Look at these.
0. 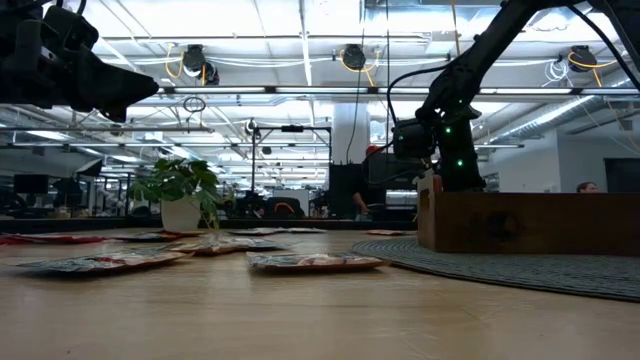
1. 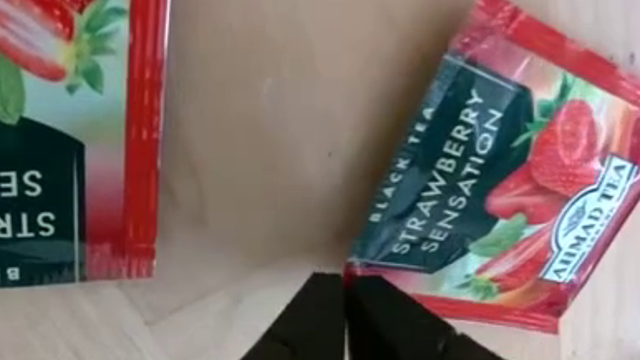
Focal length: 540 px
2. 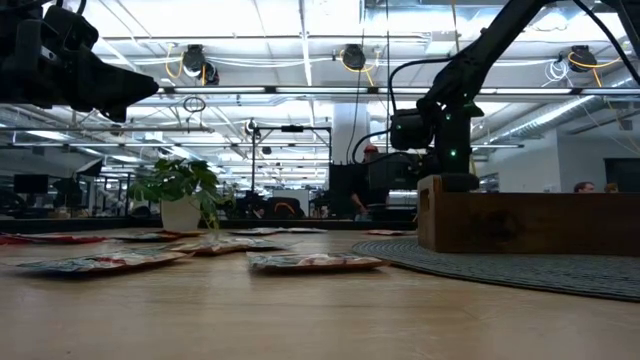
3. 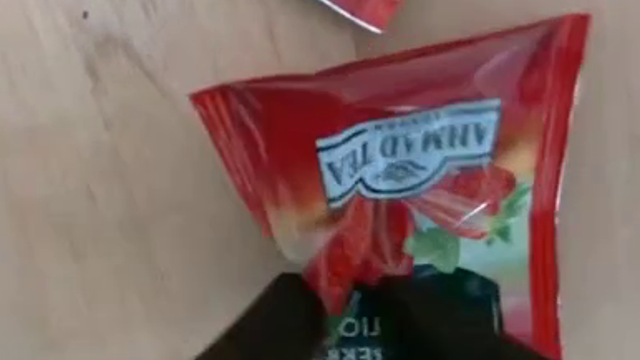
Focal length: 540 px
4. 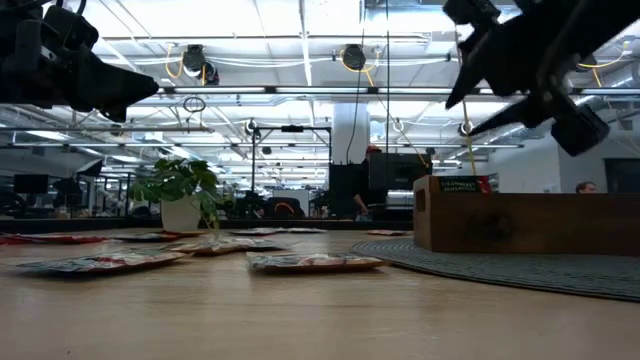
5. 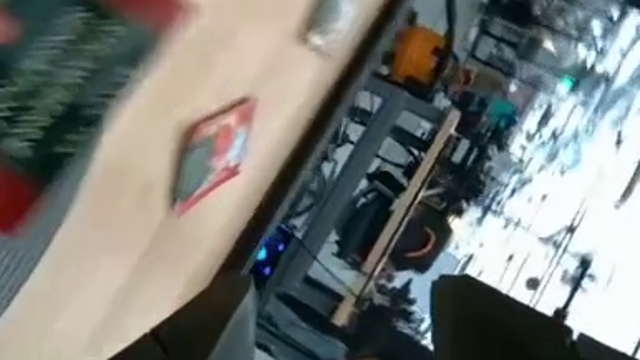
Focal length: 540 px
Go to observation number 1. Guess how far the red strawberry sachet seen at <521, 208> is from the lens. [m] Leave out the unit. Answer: 0.110
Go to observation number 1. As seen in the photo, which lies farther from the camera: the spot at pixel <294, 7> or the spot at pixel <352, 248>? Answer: spot at pixel <352, 248>
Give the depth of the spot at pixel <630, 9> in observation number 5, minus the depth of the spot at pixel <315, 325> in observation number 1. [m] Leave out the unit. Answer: 3.438
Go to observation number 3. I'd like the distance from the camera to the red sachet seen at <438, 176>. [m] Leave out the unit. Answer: 0.081
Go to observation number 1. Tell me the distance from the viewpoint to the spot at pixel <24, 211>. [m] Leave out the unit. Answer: 0.076
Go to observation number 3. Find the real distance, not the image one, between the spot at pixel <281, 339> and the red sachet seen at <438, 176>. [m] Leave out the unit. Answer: 0.033
